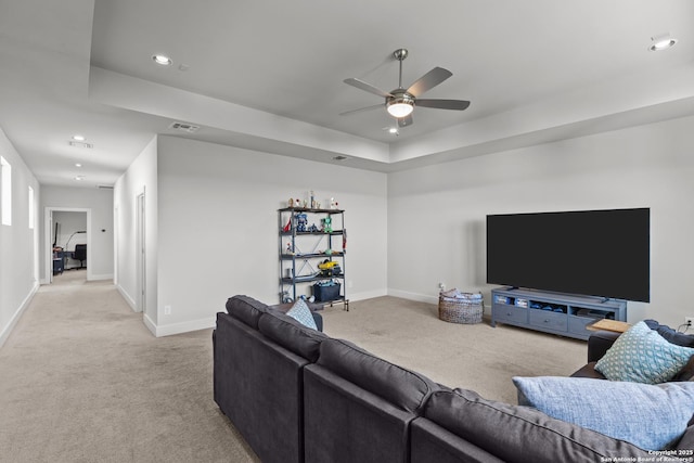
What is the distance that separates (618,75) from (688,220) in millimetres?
1737

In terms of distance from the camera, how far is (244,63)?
3.32 m

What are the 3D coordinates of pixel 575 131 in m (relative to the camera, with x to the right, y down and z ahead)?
(2.80, -1.22, 4.32)

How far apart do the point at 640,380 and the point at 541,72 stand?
9.70 feet

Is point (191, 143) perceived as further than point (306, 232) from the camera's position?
No

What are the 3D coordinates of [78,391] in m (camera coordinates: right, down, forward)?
(-2.17, 1.30, 2.85)

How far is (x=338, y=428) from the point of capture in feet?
4.27

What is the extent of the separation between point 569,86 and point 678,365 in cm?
322

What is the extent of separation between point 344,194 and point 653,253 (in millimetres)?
4394

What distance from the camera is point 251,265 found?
5.20 meters

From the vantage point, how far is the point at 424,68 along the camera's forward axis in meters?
3.40

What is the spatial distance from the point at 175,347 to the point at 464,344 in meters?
3.25

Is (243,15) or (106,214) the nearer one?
(243,15)

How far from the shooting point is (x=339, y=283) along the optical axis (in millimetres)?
6137

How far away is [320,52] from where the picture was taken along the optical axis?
10.3ft

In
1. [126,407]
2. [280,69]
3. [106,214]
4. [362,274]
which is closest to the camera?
[126,407]

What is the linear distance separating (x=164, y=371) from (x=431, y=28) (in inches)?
147

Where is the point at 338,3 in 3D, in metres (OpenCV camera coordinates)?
(-0.06, -1.59, 2.46)

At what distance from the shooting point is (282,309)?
297 cm

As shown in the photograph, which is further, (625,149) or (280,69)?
(625,149)

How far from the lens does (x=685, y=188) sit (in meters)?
3.80

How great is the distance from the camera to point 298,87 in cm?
385

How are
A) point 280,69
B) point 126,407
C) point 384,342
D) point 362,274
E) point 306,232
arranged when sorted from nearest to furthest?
1. point 126,407
2. point 280,69
3. point 384,342
4. point 306,232
5. point 362,274
